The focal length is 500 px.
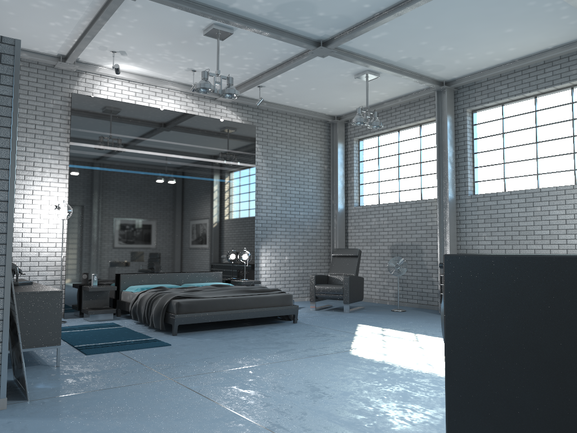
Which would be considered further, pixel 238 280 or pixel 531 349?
pixel 238 280

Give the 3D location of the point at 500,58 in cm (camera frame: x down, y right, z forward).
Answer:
(-242, 325, 765)

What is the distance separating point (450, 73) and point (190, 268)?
18.2 ft

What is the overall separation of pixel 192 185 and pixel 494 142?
524 centimetres

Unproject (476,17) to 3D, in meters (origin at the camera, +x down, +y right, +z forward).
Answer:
(-2.51, 2.38, 6.33)

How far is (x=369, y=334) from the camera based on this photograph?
6297 mm

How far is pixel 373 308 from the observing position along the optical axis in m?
9.23

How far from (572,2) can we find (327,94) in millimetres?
4519

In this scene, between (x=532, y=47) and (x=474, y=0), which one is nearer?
(x=474, y=0)

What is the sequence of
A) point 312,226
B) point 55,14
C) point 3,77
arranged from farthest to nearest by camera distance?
point 312,226
point 55,14
point 3,77

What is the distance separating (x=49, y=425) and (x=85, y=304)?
4.91 meters

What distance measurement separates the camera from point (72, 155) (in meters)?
7.75

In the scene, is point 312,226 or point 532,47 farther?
point 312,226

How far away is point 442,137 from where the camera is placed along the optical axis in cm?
875

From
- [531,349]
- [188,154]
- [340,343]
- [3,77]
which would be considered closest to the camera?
[531,349]

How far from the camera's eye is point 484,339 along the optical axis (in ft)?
1.89

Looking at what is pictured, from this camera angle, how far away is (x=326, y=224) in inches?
431

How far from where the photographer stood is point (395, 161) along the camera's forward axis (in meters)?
10.2

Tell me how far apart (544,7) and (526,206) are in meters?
2.94

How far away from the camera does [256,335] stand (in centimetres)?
618

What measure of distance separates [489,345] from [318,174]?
34.0 feet

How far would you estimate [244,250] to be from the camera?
9.20m

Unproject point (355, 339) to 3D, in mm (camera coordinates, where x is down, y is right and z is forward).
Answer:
(1464, 804, 5970)
